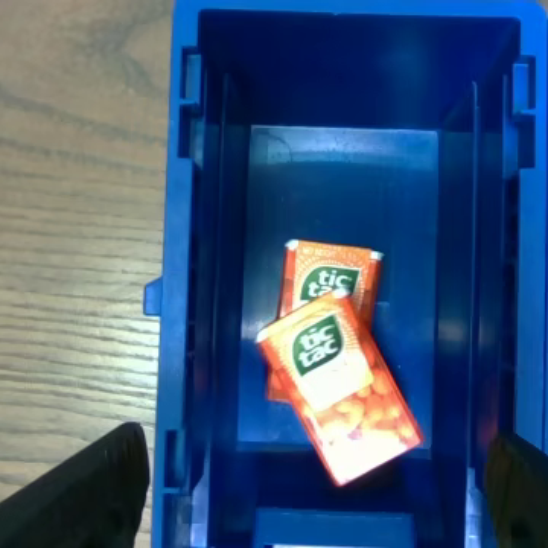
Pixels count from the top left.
Would a 5 inches advance of the TCP along its approach vector fall short of the orange pack near (324, 360)? Yes or no?
Answer: No.
Is the gripper's aim off the orange pack near (324, 360) by no more than 2 inches? Yes or no?
Answer: Yes.
